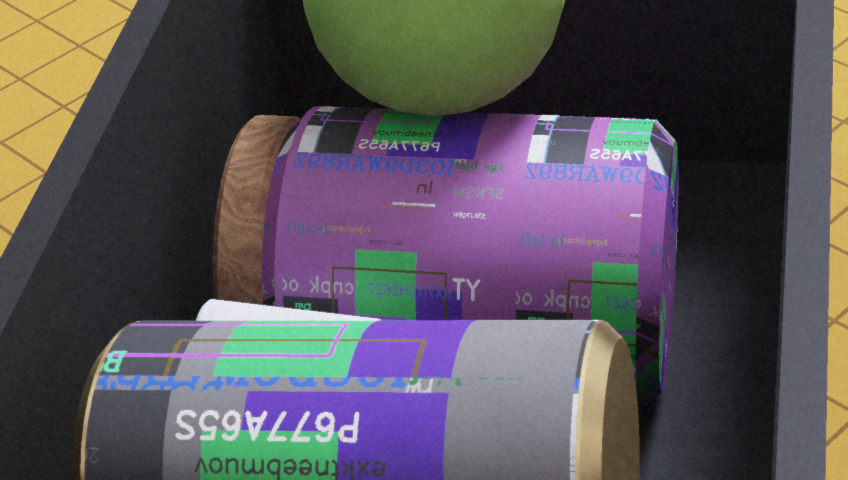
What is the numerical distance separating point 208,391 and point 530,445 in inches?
2.97

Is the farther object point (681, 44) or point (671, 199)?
point (681, 44)

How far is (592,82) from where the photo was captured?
0.64 metres

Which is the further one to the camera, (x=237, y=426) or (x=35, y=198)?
(x=35, y=198)

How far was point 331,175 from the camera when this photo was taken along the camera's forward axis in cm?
52.3

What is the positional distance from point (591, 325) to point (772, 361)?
173 millimetres

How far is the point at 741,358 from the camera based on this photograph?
57.1 centimetres

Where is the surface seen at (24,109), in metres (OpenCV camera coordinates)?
(-0.155, -0.051, 0.712)

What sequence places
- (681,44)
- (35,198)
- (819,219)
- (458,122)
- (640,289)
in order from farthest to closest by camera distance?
(681,44) > (458,122) > (640,289) > (35,198) > (819,219)

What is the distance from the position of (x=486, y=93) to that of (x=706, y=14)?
12.1cm

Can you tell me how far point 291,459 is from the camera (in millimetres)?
403

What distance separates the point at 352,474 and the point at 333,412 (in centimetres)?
1.4

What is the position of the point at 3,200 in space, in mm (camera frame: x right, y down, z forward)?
(-153, -14, 669)

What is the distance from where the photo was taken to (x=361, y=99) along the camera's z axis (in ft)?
2.16

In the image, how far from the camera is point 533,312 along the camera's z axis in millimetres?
509

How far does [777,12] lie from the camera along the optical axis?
603 millimetres

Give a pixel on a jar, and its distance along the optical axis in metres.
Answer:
[456, 221], 0.512 metres

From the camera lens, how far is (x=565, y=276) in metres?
0.51
